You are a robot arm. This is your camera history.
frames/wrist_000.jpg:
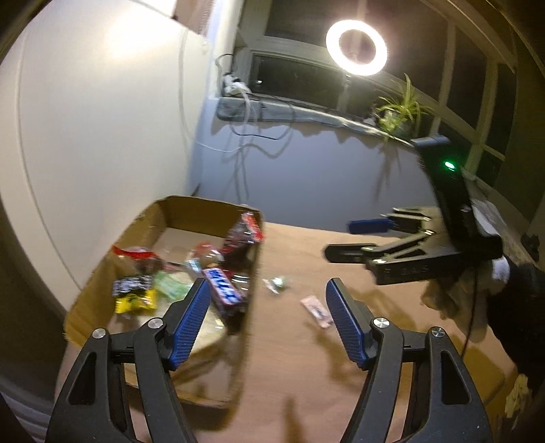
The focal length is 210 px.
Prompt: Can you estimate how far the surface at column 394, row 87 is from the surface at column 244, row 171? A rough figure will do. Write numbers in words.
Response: One thousand two hundred eighty millimetres.

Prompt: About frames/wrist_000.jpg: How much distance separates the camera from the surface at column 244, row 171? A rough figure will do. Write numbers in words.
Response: Seven hundred forty-one millimetres.

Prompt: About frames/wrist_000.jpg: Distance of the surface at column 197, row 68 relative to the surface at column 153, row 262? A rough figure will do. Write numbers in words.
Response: Five hundred thirty millimetres.

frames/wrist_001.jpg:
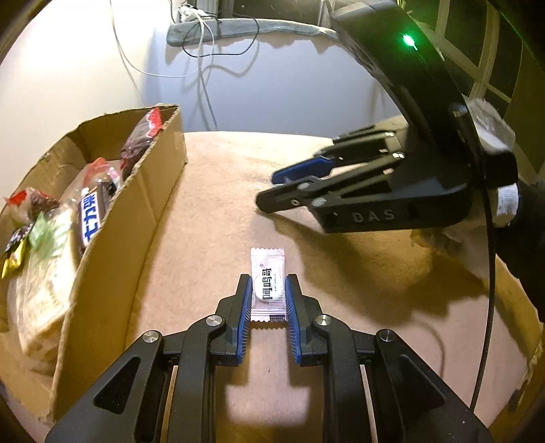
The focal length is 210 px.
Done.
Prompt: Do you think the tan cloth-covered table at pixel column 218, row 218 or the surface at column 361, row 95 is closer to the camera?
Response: The tan cloth-covered table at pixel column 218, row 218.

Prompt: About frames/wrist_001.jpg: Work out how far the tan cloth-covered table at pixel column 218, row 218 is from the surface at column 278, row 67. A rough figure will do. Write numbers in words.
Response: Five hundred sixty-two millimetres.

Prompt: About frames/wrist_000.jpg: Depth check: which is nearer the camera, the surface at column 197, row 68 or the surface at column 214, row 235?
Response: The surface at column 214, row 235.

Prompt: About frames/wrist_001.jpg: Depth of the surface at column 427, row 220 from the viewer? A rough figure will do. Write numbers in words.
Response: Sixty-eight millimetres.

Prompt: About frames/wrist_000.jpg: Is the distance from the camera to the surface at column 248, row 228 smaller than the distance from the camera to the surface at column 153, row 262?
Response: No.

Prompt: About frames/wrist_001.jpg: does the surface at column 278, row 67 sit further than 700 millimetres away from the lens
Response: No.

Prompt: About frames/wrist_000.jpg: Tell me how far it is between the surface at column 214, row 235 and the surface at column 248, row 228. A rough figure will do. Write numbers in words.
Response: Ninety-two millimetres.

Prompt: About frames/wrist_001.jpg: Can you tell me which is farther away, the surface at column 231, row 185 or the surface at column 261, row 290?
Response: The surface at column 231, row 185.

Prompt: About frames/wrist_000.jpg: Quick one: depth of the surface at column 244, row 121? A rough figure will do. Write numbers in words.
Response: Six hundred twenty-five millimetres.

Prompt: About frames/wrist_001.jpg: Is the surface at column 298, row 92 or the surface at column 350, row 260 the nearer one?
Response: The surface at column 350, row 260.

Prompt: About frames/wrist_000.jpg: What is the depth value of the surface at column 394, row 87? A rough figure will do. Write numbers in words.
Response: One thousand thirty-nine millimetres.

